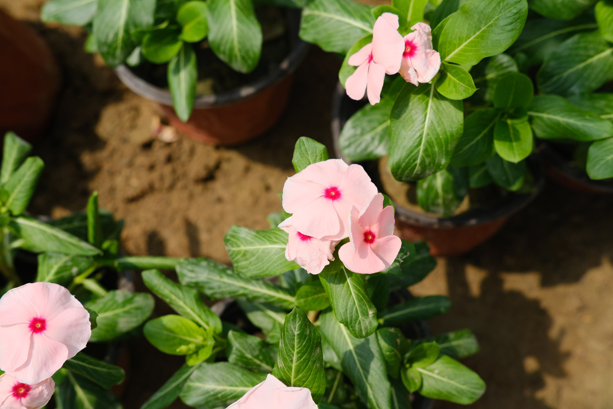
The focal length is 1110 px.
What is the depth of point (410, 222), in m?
0.73
